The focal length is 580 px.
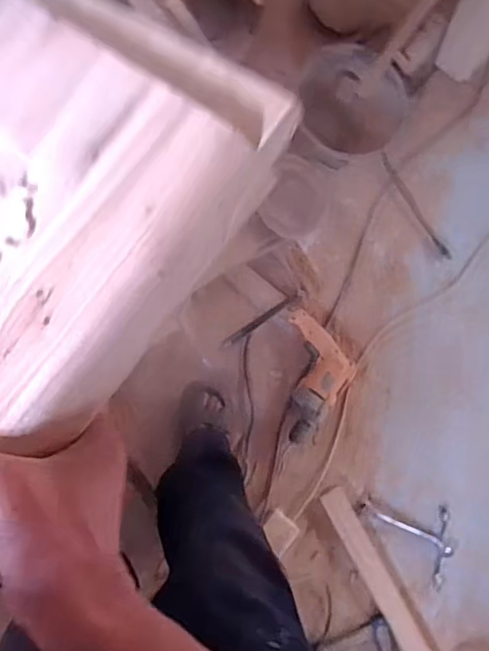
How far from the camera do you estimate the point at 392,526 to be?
4.496 feet

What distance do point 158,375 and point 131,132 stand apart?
39.40 inches

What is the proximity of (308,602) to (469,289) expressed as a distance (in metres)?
0.825

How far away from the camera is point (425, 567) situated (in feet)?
4.522

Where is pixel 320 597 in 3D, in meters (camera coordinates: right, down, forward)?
(0.170, 0.614, 1.310)

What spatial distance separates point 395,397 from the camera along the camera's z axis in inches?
55.30

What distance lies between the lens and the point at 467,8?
124.1 centimetres

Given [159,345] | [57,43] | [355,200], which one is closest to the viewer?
[57,43]

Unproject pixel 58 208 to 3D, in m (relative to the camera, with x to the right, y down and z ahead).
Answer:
(-0.102, -0.064, 0.318)

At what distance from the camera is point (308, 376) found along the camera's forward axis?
134.9 centimetres

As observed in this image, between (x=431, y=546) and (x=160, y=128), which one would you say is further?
(x=431, y=546)

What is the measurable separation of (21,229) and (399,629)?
135.8cm

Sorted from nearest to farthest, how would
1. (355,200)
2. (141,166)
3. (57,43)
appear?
(141,166) < (57,43) < (355,200)

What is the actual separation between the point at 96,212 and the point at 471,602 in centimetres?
152.9

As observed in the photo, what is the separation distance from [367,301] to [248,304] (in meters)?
0.297

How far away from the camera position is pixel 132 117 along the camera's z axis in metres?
0.308

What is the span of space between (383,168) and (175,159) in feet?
4.077

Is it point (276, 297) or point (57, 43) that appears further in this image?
point (276, 297)

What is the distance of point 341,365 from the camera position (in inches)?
52.90

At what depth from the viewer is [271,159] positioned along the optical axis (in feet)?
0.940

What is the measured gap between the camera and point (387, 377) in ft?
4.604

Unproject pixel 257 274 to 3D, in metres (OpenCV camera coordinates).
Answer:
(0.030, -0.117, 1.335)

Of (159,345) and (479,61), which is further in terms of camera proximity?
(479,61)
